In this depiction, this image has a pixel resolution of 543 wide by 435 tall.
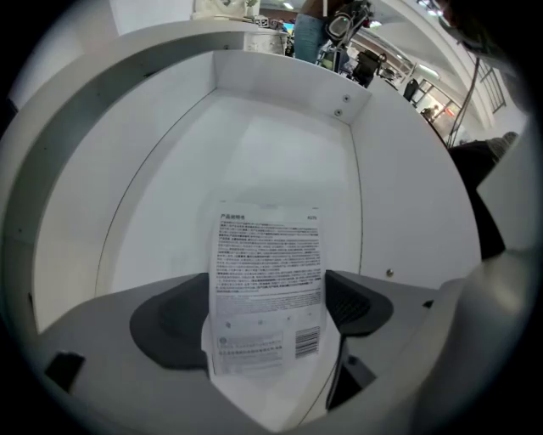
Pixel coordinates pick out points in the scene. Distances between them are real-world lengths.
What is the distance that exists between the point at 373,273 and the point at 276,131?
213mm

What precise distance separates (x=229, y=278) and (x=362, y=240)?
149mm

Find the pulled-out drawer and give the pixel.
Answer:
(406,195)

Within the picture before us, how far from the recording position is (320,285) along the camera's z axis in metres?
0.090

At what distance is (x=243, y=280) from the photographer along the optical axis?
3.35 inches

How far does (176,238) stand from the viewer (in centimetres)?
10.6

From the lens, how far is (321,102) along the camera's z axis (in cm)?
17.8

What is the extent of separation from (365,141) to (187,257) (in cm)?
27.4

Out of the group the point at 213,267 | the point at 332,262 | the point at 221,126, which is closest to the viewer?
the point at 213,267

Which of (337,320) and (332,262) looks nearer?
(337,320)

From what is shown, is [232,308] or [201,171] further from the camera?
[201,171]

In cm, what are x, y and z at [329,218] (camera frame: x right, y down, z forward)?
(6.5, 0.5, 13.3)

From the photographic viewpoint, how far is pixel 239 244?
94 mm

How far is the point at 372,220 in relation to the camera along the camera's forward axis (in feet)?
0.413

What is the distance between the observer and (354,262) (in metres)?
0.123

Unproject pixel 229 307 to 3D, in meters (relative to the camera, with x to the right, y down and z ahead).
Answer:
(-0.030, 0.067, 0.077)

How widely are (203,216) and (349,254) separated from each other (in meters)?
0.158

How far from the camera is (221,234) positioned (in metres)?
0.094
